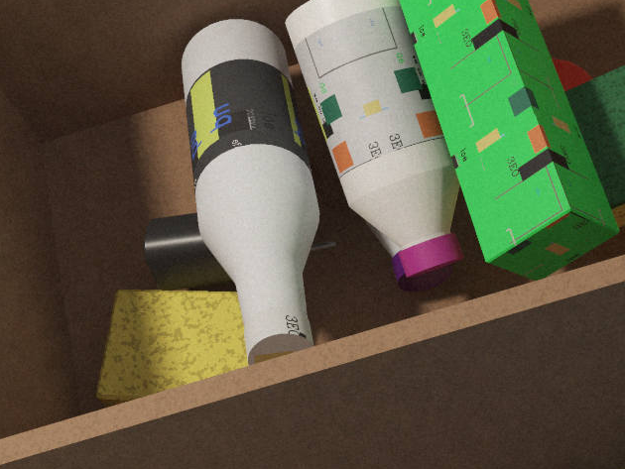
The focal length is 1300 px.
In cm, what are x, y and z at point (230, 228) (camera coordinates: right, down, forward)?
(-3.9, -0.3, 61.5)

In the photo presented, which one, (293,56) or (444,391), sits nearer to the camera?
(444,391)

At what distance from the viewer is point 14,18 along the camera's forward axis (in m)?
0.697

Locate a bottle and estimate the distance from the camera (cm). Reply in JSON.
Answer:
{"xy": [379, 118], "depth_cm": 62.4}

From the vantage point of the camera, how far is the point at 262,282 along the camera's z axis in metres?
0.590

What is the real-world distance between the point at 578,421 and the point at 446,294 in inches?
5.79

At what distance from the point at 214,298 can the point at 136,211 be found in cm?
9.8

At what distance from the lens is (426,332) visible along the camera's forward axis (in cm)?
45.5

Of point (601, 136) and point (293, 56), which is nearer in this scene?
point (601, 136)

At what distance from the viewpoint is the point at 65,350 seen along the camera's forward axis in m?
0.717

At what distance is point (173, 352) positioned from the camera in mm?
682

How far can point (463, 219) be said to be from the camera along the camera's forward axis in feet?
2.349

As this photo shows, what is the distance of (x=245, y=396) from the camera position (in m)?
0.461

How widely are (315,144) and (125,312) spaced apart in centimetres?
15.1

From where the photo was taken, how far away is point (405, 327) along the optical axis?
17.99 inches

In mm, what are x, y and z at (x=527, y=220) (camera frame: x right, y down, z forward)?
(91, -6, 553)

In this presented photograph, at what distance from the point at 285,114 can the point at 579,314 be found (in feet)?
0.823
